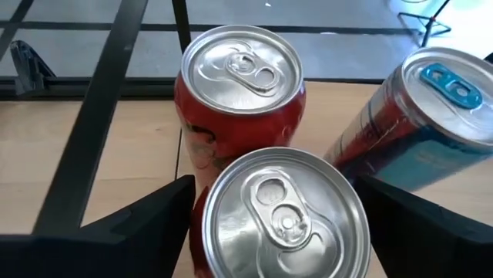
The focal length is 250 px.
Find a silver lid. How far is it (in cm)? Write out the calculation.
Location: (285, 225)
Edges: (204, 212), (363, 212)
Span in the image = 363 - 204 = 159 px
Physical span ≈ 4.9 cm
Distance = focal length * physical span / span in the image = 250 * 4.9 / 159 = 7.7 cm
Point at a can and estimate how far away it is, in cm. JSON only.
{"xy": [417, 137], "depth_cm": 10.5}
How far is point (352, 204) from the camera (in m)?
0.078
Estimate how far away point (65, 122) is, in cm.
27.4
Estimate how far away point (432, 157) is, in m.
0.109
